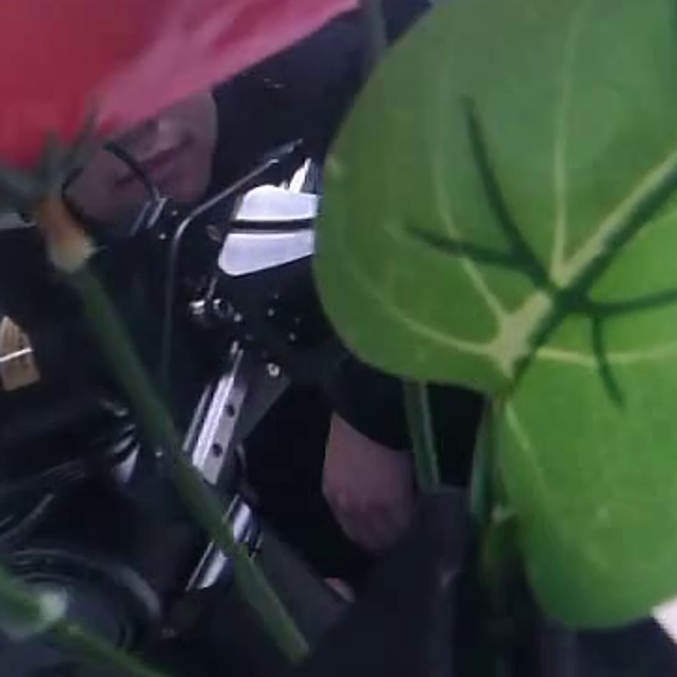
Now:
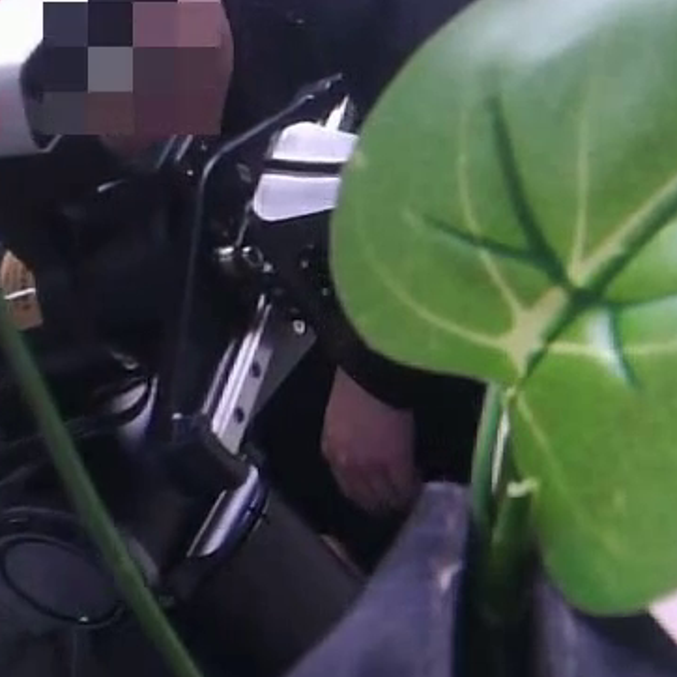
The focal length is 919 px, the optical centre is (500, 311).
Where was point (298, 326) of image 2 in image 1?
[272, 369]
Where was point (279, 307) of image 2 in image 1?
[251, 352]
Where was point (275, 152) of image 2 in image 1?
[240, 213]
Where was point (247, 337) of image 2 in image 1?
[221, 380]
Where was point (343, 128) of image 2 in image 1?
[305, 186]
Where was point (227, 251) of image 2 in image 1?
[199, 304]
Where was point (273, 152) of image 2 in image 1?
[238, 213]
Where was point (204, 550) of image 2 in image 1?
[202, 584]
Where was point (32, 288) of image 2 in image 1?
[28, 348]
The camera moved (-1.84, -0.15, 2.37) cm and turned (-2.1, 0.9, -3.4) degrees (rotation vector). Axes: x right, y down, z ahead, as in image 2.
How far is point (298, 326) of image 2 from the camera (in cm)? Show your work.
Same point in image 1: (272, 369)
Lens distortion: small
With the camera's turn undone = (272, 369) rotated by (2.1, -0.9, 3.4) degrees = (255, 321)
Parallax in x = 255 − 298 = -43 px
Pixels from centre = 255 − 500 = -245 px
Depth = (focal length × move right − pixels from centre × move ahead) / parallax = (919 × (-1.84) − (-245) × 2.37) / (-43) = (-1690.96 − (-580.65)) / (-43) = -1110.31 / (-43) = 25.8 cm
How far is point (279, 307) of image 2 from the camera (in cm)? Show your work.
Same point in image 1: (251, 352)
Lens distortion: small
With the camera's turn undone = (251, 352) rotated by (2.1, -0.9, 3.4) degrees = (235, 303)
Parallax in x = 235 − 279 = -44 px
Pixels from centre = 235 − 500 = -265 px
Depth = (focal length × move right − pixels from centre × move ahead) / parallax = (919 × (-1.84) − (-265) × 2.37) / (-44) = (-1690.96 − (-628.05)) / (-44) = -1062.91 / (-44) = 24.2 cm
